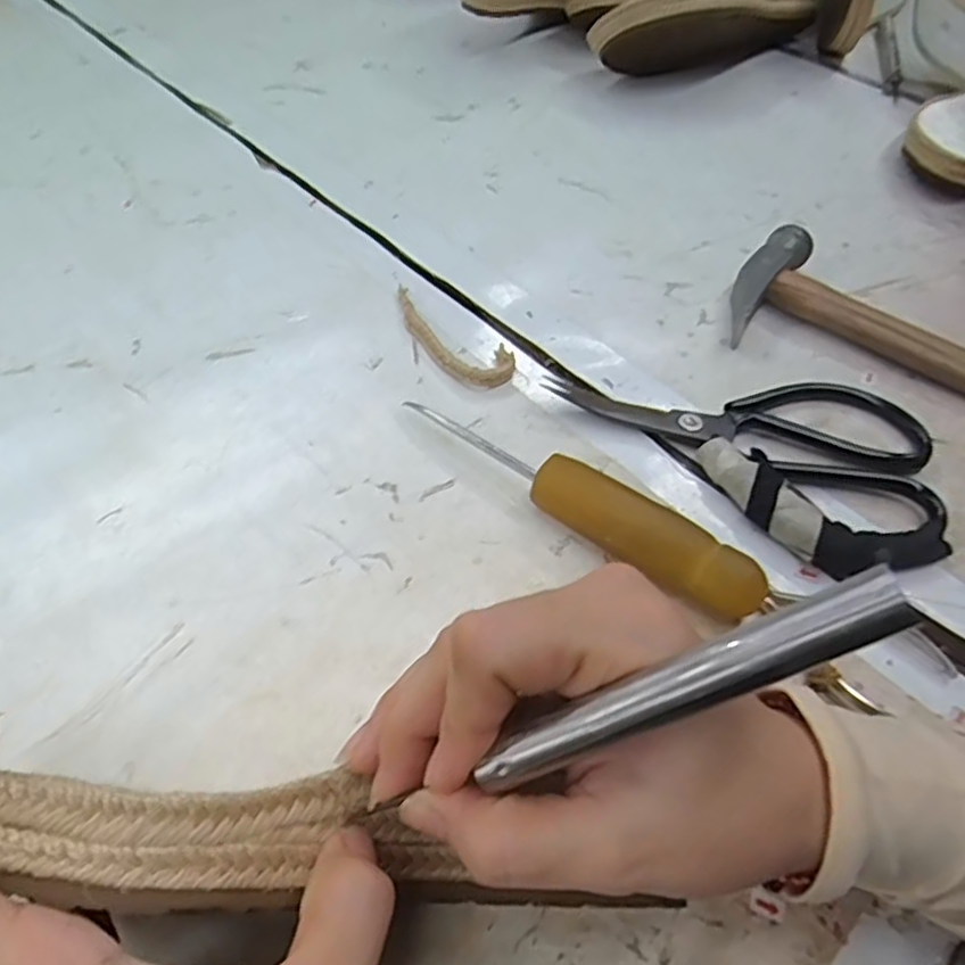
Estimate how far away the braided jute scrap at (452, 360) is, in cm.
39.5
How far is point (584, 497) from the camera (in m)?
0.308
